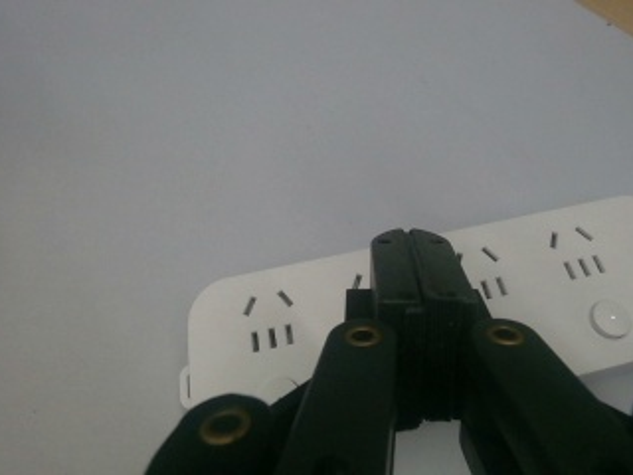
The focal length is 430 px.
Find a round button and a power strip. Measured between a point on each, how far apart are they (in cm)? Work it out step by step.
Round button: pixel (608, 313), depth ≈ 15.9 cm
Power strip: pixel (586, 270), depth ≈ 16.9 cm
Offset across the image ≈ 1.6 cm
Depth offset = 16.9 - 15.9 = 1.0 cm
Straight-line distance = sqrt(offset across the image^2 + depth offset^2) = sqrt(1.6^2 + 1.0^2) = 1.9 cm
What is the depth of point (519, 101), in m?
0.250
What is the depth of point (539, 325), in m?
0.159
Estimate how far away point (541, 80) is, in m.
0.258
